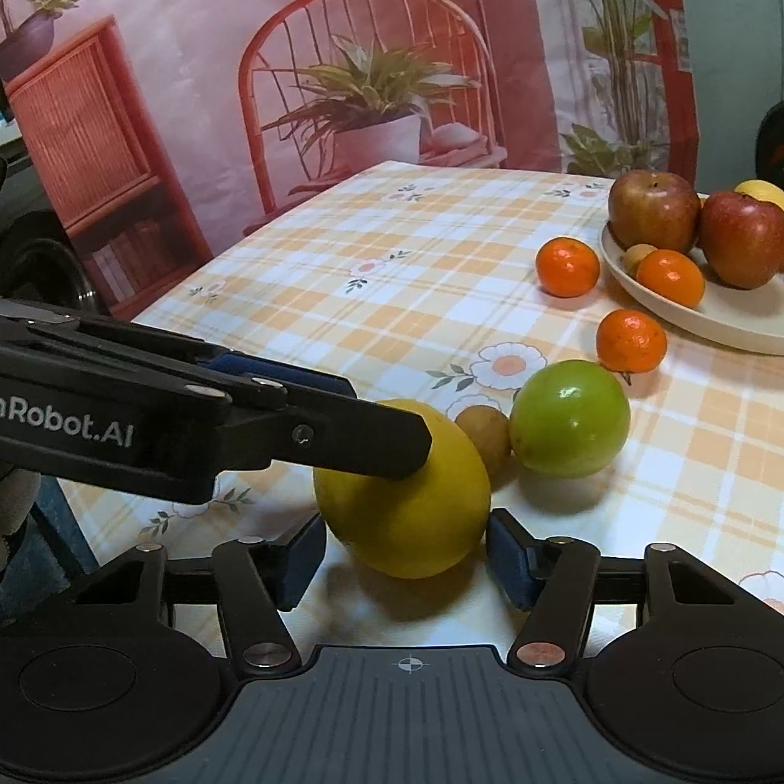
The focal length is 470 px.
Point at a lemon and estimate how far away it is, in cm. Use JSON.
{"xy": [414, 526], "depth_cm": 12.0}
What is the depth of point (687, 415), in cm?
18.6
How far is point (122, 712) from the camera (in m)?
0.040
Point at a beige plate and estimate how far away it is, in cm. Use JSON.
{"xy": [777, 318], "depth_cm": 20.8}
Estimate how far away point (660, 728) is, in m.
0.037
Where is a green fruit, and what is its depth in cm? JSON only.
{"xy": [569, 419], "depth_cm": 15.7}
